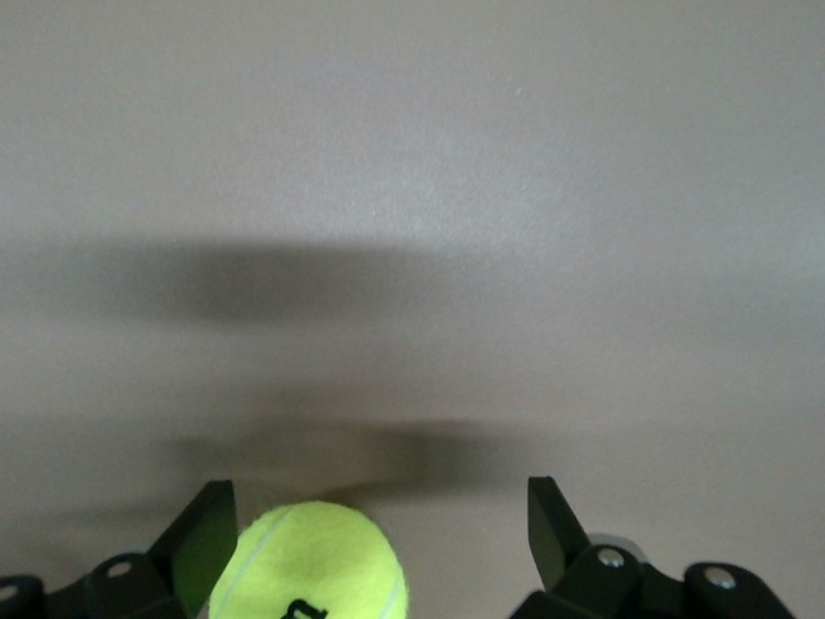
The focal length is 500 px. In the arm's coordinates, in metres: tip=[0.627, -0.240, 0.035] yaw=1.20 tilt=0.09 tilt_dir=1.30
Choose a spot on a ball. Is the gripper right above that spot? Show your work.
Ball: at (310, 573)
Spot straight below the gripper: (379, 450)
Offset right in the picture ≈ -0.023 m
Offset up in the picture ≈ -0.019 m
Picture right, in the arm's axes = (cos(yaw), sin(yaw)) = (cos(1.20), sin(1.20)) = (0.362, 0.932)
Picture up, in the arm's axes = (-sin(yaw), cos(yaw)) = (-0.932, 0.362)
Move = offset right × picture right + offset up × picture up = -0.023 × (0.362, 0.932) + (-0.019) × (-0.932, 0.362) = (0.009, -0.028) m
Target = tip + move = (0.627, -0.240) + (0.009, -0.028) = (0.636, -0.268) m
Distance to move = √(0.009² + (-0.028)²) = 0.029 m
Lined up (within 0.02 m)? 0.029 ≥ 0.02, so no
